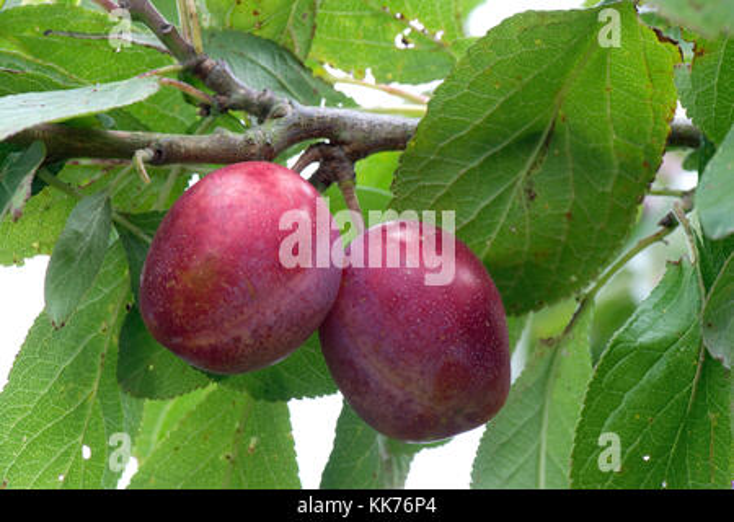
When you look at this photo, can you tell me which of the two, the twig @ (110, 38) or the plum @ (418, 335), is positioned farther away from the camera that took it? twig
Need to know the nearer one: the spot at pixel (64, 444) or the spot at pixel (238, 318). spot at pixel (238, 318)
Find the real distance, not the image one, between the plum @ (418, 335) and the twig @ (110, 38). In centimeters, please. 12.0
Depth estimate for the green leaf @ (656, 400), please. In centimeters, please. 33.8
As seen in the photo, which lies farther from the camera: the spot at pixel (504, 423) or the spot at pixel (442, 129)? spot at pixel (504, 423)
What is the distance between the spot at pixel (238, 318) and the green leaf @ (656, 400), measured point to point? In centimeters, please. 10.2
